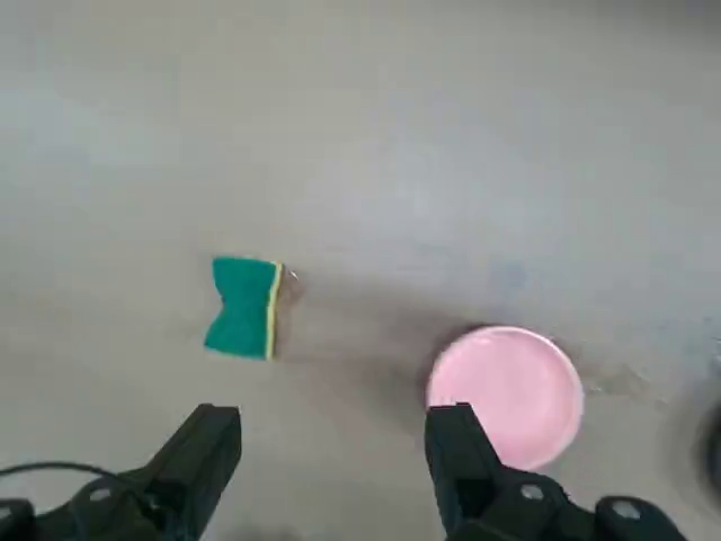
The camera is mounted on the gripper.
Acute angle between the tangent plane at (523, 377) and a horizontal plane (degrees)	10
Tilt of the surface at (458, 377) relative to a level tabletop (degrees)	17
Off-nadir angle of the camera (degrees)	8
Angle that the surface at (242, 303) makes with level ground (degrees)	15
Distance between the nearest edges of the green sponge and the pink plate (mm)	165
